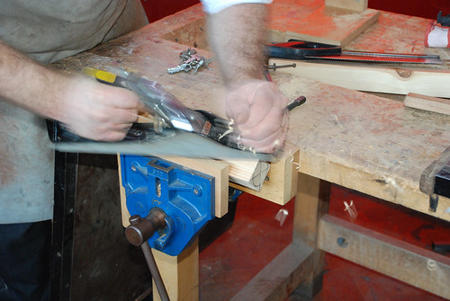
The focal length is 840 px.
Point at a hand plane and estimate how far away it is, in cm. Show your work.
Pixel: (163, 129)
Edge pixels: (49, 122), (273, 154)
Size in the image = sqrt((273 - 49)**2 + (154 - 122)**2) = 226 px
Real size ~ 36.0 cm
Distance = focal length * real size / size in the image = 840 * 36.0 / 226 = 133.8 cm
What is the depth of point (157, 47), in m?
1.641
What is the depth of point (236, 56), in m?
1.475
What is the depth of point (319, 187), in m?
1.978
